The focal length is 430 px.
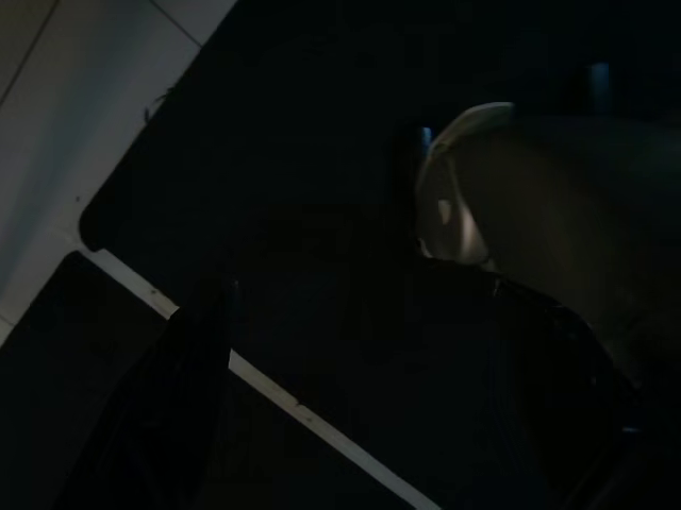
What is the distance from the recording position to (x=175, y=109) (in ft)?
1.873

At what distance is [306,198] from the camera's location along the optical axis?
1.933 feet

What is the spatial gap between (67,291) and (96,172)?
194mm

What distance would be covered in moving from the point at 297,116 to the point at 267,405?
44.4cm

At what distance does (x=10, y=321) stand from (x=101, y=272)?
7.16 inches

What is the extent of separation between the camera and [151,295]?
0.635 meters

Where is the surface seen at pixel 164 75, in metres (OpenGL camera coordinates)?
(-0.233, 0.239, -0.559)

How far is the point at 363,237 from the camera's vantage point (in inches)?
23.51

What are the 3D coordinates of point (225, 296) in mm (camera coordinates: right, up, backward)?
(-24, -9, -90)

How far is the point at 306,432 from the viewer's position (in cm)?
69.3

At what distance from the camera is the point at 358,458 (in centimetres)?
70.9

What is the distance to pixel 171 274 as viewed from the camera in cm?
62.0

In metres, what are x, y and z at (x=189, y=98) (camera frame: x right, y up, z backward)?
(-0.201, 0.211, -0.566)

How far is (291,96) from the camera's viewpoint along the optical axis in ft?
1.830

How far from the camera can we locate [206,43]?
21.50 inches

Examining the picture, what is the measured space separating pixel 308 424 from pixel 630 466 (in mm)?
681
